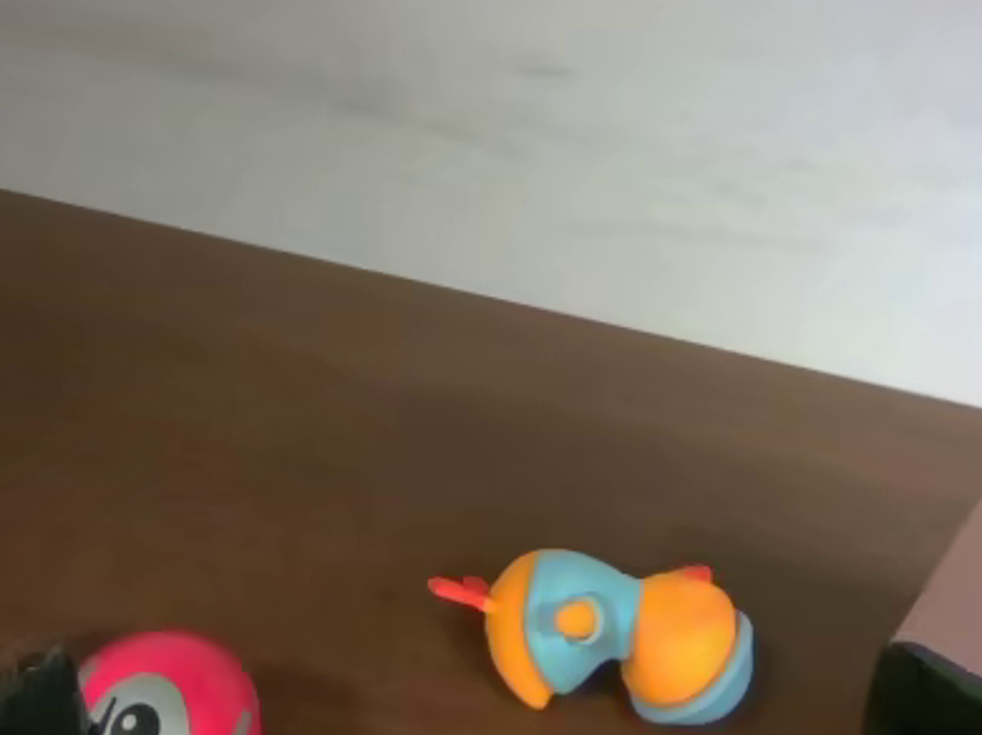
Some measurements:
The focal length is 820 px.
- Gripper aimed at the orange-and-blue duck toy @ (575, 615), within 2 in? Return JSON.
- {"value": false}
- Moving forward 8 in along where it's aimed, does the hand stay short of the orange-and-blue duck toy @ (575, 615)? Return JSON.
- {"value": false}
